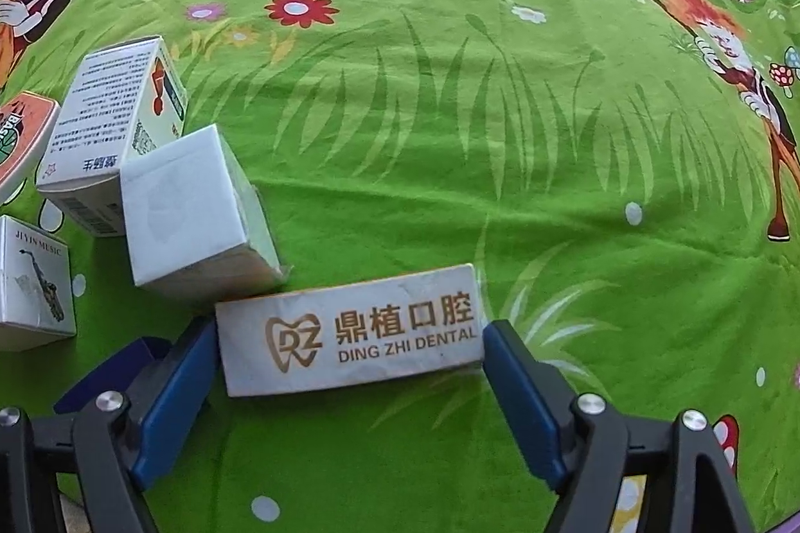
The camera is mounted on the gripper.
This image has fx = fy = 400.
How wide does the hand have to open to take the white Ding Zhi Dental box at pixel (281, 366)? Roughly is fine. 3cm.
Please compute the straight-line distance between the white Ding Zhi Dental box at pixel (281, 366) and the plain white box at pixel (193, 214). Roughly is fine. 5cm.
what is distance of the green cartoon cloth to the camera
Roughly is fine. 16cm.
Quick one: depth of the plain white box at pixel (193, 214)? Roughly is fine. 10cm.
Depth of the tall printed carton from the viewer? Roughly is fine. 11cm.
